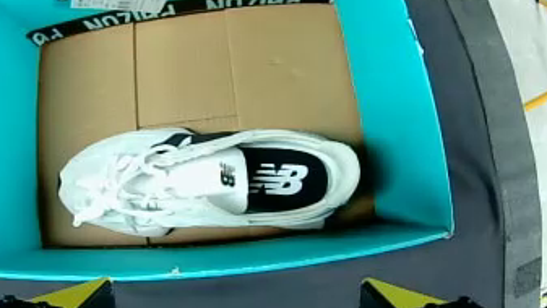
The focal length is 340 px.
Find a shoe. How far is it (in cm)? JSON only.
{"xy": [146, 182], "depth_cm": 28.8}
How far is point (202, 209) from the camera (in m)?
0.281
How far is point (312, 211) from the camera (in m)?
0.287
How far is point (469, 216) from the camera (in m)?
0.360
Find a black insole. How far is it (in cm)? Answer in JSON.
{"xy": [288, 179], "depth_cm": 31.8}
